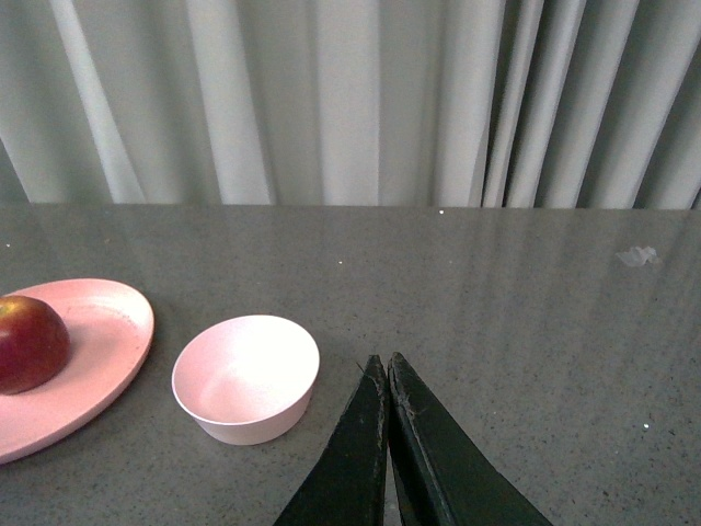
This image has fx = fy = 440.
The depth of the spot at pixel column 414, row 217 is 699 millimeters.
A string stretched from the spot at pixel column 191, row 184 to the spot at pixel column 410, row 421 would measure 753 millimeters.
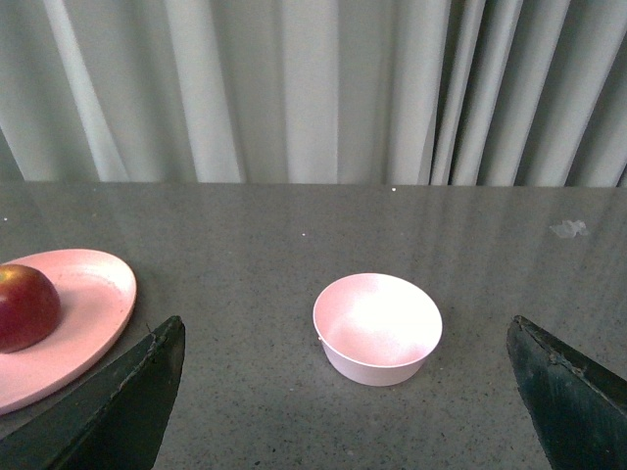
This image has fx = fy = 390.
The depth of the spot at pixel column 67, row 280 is 482 millimeters.
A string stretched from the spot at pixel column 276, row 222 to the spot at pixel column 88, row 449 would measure 548 millimeters.
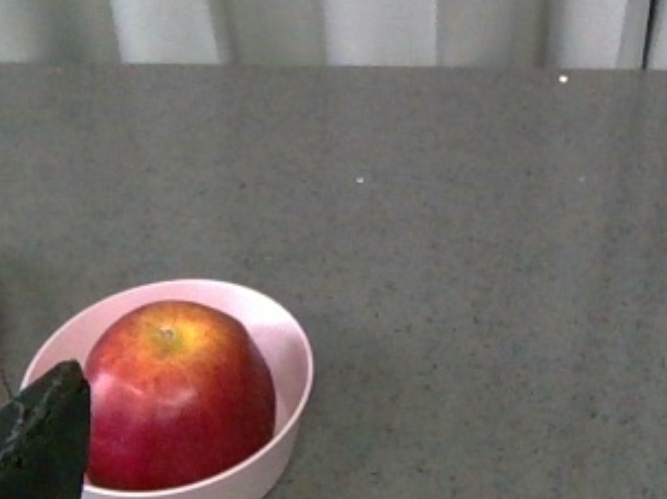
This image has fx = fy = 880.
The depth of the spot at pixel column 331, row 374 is 434 millimeters.
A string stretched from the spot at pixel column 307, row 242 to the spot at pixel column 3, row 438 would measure 436 millimeters.
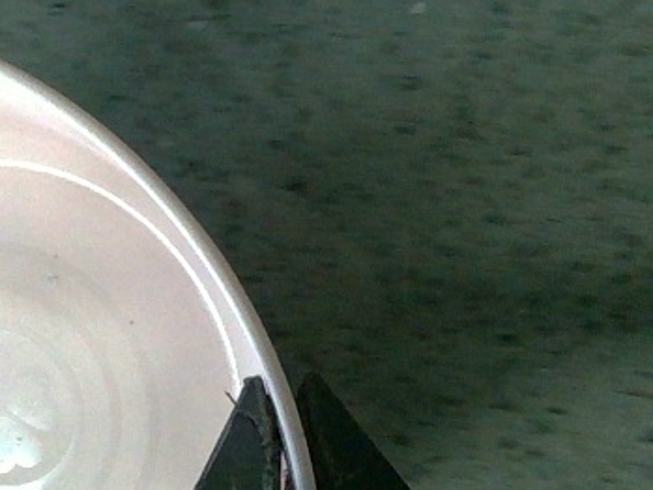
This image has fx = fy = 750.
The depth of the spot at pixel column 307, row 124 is 140 millimeters.
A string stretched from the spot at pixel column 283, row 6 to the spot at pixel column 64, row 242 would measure 62 millimeters.
